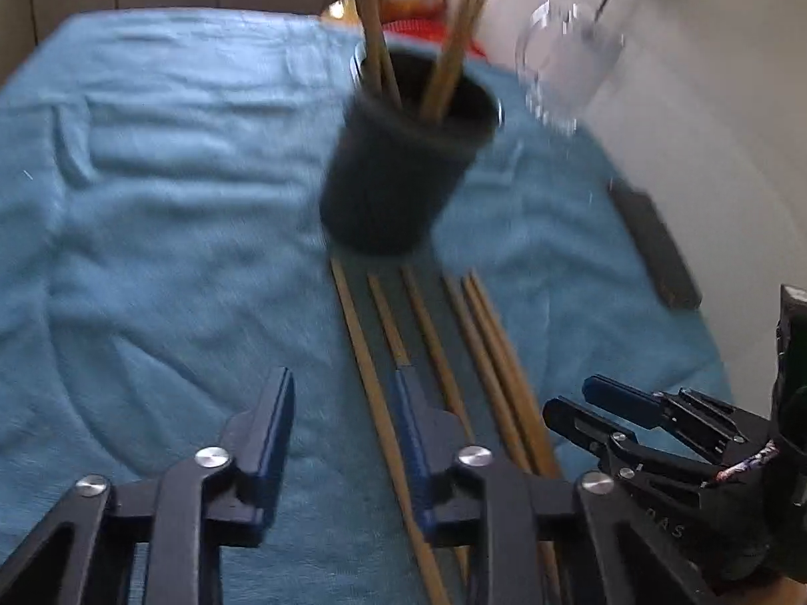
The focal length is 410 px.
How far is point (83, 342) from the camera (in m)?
0.169
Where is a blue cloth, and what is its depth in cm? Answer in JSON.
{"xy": [104, 275], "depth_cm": 19.3}
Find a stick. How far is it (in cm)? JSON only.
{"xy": [426, 561], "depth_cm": 14.7}
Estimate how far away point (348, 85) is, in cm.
36.3
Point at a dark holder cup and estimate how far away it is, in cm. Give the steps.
Position in the image: (393, 172)
Edges: (339, 138), (464, 172)
Apparent size = √((464 - 339)² + (172 - 138)²) = 130 px
Real size ≈ 6.7 cm
Depth = focal length · real size / apparent size = 410 · 6.7 / 130 = 21.1 cm
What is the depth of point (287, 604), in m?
0.126
